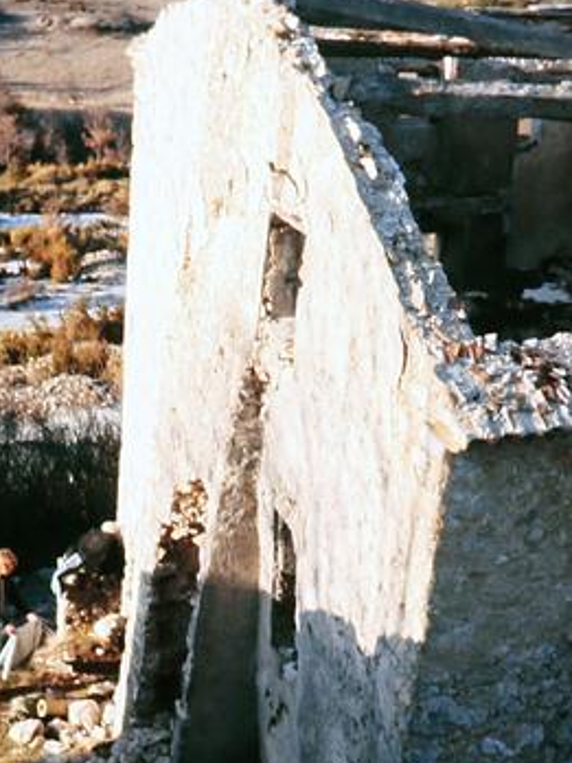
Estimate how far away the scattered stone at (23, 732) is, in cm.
1179.7
